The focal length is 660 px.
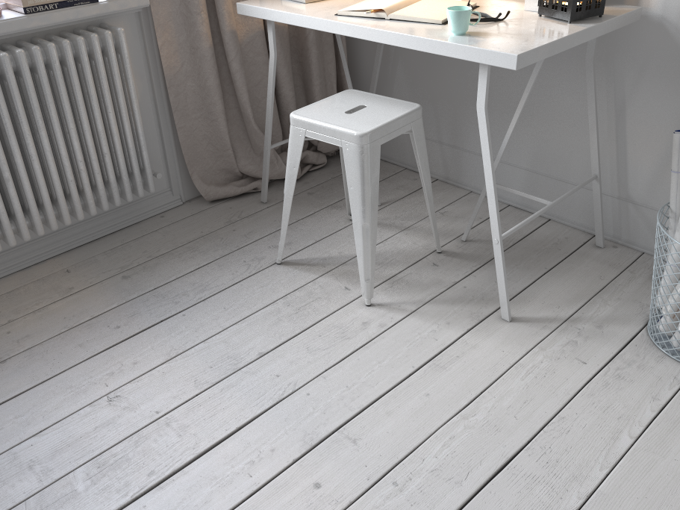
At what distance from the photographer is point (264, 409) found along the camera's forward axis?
5.49ft

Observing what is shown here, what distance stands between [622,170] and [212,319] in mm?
1411

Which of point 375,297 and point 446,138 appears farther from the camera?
point 446,138

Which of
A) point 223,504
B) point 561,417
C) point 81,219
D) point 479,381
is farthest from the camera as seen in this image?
point 81,219

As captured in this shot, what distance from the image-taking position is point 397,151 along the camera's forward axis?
290cm

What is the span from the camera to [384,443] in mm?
1568

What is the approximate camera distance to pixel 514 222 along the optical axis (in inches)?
96.3

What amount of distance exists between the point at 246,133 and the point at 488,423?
1.54 metres

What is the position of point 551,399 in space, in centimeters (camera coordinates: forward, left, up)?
(167, -53, -36)

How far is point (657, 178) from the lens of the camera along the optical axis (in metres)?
2.12

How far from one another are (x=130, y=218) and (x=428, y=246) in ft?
3.75

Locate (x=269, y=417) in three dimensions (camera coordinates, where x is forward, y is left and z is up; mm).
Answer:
(1652, 177, -404)

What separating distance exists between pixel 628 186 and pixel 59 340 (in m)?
1.86

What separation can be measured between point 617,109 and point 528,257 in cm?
55

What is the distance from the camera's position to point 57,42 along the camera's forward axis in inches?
80.3

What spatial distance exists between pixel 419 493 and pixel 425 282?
816 mm

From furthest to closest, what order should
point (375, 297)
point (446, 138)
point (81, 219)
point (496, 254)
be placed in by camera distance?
point (446, 138) > point (81, 219) > point (375, 297) > point (496, 254)

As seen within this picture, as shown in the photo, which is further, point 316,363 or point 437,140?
point 437,140

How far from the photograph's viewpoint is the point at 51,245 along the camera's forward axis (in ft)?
7.70

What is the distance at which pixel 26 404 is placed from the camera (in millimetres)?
1714

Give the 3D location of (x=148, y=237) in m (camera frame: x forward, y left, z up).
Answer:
(2.45, 0.71, 0.07)

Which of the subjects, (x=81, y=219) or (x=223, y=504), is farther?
(x=81, y=219)

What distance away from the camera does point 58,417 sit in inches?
65.8
